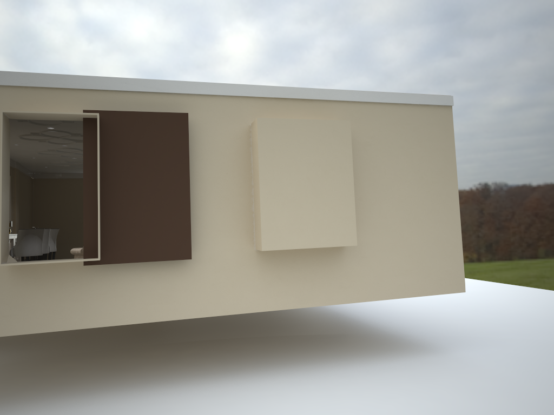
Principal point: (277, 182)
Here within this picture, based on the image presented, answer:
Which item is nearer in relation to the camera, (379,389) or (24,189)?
(379,389)

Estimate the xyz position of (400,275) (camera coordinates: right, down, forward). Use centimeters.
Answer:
(143, 108, 553)

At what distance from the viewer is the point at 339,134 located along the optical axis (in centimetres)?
517

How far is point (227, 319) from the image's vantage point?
8415mm

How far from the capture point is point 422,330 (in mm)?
6944

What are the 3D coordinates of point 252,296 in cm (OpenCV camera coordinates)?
(-25, 120, 500)

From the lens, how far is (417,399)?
4329mm

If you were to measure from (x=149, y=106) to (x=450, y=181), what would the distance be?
3635mm

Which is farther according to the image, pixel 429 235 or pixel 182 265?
pixel 429 235

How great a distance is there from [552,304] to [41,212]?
11.6m

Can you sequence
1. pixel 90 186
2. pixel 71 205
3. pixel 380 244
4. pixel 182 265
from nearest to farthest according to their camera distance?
pixel 90 186 → pixel 182 265 → pixel 380 244 → pixel 71 205

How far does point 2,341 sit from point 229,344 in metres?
3.61

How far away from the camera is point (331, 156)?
5.11 metres

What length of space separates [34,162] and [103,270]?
22.1 feet

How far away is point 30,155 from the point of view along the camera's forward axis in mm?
9271

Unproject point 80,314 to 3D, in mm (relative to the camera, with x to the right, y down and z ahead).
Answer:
(-1849, 1246, 4505)

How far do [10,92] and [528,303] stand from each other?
28.8 feet

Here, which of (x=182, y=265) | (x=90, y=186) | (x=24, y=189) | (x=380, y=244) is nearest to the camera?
(x=90, y=186)

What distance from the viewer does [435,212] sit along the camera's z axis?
5.76 metres

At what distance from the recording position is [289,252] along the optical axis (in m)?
5.17

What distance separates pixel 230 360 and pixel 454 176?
3.53m

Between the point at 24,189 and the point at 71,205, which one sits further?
the point at 71,205

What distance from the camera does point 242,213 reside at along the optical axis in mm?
5053
